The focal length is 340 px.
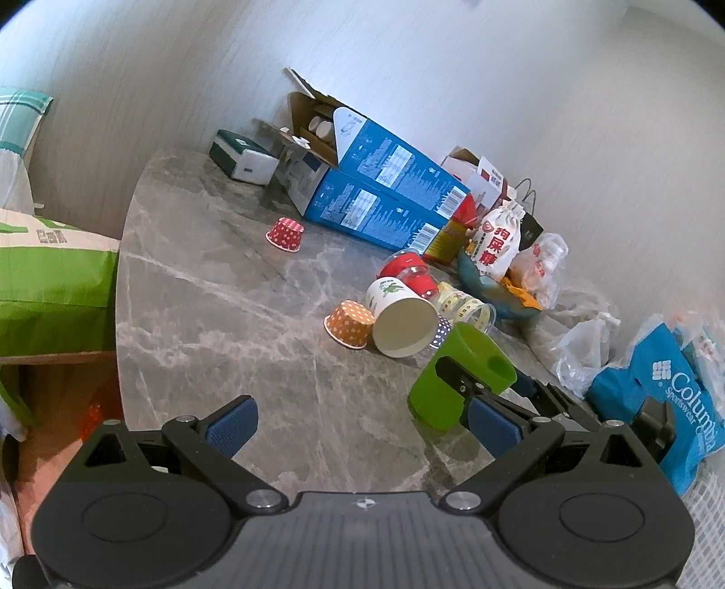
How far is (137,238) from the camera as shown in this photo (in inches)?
10.90

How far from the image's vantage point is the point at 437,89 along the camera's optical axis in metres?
0.749

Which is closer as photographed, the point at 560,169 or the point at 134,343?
the point at 134,343

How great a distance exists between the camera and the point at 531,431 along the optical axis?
0.097m

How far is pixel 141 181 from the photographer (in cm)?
37.0

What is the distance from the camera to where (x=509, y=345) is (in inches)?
25.06

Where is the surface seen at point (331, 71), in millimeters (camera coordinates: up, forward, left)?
(561, 613, 69)

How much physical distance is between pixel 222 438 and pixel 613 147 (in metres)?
1.374

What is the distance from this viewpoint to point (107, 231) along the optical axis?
1.954 ft

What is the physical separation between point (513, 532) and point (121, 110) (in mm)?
794

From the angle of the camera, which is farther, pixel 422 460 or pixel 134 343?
pixel 422 460

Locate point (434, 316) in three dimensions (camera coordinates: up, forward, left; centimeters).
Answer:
(0.3, 34.8, -7.6)

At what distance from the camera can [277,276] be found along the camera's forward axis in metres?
0.371

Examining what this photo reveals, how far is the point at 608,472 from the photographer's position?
0.187 ft

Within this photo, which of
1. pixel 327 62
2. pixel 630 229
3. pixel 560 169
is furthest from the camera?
pixel 560 169

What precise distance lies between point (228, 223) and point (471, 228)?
60.6 cm

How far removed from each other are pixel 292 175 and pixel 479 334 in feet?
1.671

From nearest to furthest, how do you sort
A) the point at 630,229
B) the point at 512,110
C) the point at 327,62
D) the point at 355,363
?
the point at 355,363, the point at 327,62, the point at 630,229, the point at 512,110

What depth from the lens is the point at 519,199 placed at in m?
1.075

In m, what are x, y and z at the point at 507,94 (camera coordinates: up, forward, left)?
(0.728, 0.841, -0.471)

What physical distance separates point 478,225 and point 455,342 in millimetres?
556

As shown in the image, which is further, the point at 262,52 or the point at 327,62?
the point at 327,62

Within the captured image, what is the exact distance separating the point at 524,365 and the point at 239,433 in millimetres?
597
